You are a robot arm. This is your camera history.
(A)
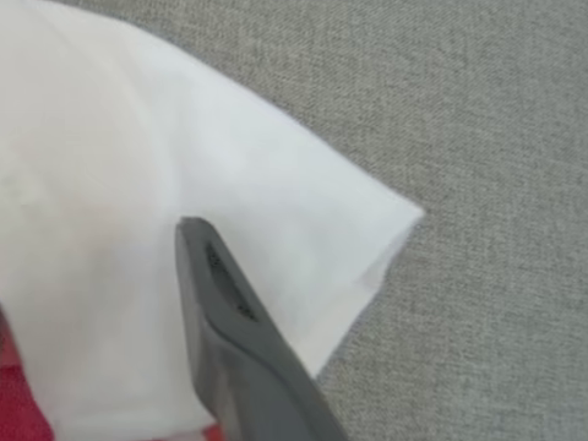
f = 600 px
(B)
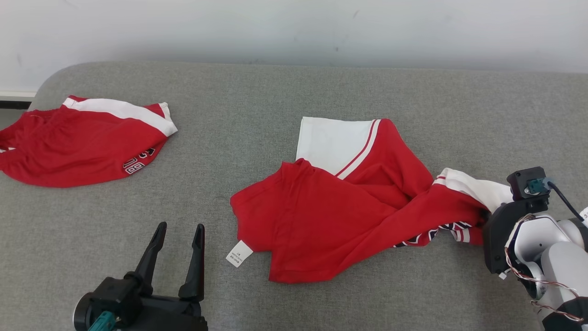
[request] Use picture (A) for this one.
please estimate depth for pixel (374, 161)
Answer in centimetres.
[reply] 16.7 cm
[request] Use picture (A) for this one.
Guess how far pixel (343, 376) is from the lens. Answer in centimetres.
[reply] 15.0 cm
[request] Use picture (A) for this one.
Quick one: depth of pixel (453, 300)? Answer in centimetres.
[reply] 16.9 cm
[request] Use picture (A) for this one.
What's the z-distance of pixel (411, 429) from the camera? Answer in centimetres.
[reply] 15.6 cm
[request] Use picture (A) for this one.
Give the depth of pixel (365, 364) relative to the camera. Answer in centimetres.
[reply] 15.4 cm
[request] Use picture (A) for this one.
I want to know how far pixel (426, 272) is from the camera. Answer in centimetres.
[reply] 16.7 cm
